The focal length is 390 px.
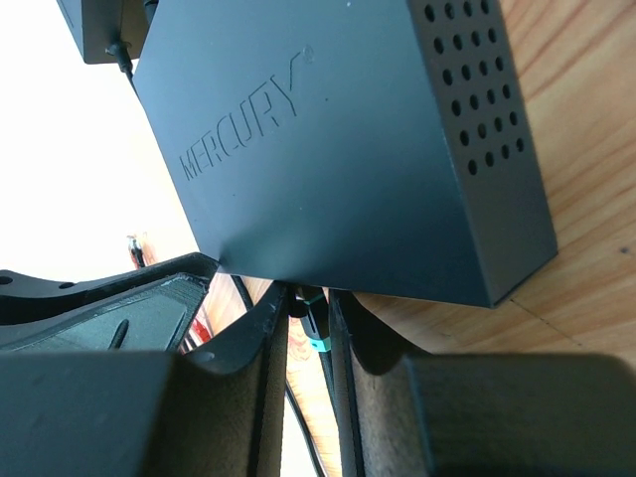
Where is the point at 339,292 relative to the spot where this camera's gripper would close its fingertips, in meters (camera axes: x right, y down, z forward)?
(0.009, -0.002, -0.023)

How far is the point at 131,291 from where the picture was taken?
0.154m

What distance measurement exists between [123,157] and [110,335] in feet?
0.964

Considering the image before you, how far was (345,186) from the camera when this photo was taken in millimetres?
83

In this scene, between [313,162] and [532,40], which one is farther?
[313,162]

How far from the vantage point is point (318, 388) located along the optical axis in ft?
0.666

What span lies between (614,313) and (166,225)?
0.337m

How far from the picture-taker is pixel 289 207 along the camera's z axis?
0.109 m

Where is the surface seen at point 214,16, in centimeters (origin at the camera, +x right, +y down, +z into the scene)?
(-2.6, -5.8, 10.1)

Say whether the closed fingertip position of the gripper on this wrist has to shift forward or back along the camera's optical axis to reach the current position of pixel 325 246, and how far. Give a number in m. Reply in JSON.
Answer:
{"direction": "back", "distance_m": 0.046}

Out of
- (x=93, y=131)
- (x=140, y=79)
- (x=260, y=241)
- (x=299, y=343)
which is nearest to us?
(x=260, y=241)

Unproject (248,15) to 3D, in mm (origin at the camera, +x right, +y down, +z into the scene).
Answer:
(-15, -51, 88)

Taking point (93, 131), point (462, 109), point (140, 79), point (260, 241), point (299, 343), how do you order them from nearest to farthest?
point (462, 109) < point (260, 241) < point (140, 79) < point (299, 343) < point (93, 131)

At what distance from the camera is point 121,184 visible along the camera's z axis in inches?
18.26

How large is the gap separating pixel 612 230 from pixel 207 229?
0.483 feet

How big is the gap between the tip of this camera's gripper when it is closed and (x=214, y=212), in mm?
51

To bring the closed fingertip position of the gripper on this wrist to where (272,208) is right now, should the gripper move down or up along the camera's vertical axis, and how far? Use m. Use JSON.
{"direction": "up", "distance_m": 0.029}

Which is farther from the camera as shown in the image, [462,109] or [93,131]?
[93,131]

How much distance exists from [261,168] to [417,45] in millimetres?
63

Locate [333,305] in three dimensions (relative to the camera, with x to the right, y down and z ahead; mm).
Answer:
(6, 20, 114)

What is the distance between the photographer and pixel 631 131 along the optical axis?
6.0 cm

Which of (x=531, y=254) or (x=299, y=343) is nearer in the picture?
(x=531, y=254)

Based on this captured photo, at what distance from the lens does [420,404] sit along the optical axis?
0.034 m

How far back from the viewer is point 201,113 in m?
0.129

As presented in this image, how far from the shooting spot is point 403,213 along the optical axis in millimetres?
72

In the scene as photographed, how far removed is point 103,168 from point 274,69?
0.535m

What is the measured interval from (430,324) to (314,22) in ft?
0.284
